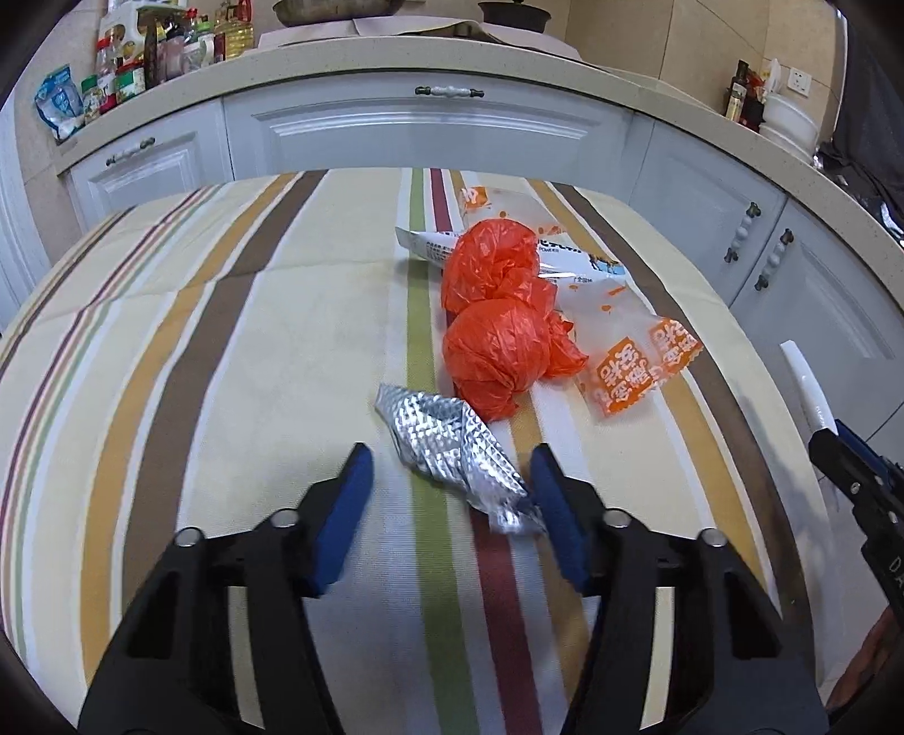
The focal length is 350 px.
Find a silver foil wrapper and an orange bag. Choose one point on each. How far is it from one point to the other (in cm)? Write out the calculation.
Silver foil wrapper: pixel (440, 437), depth ≈ 11.9 cm
Orange bag: pixel (507, 338), depth ≈ 11.4 cm
Offset in the image plane ≈ 4.0 cm
Depth offset = 11.9 - 11.4 = 0.5 cm
Total distance = sqrt(offset in the image plane^2 + depth offset^2) = sqrt(4.0^2 + 0.5^2) = 4.0 cm
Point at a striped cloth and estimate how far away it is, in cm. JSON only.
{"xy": [199, 363], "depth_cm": 14.2}
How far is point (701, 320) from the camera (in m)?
0.207
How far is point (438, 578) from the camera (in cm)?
9.8
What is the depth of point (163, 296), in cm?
17.4
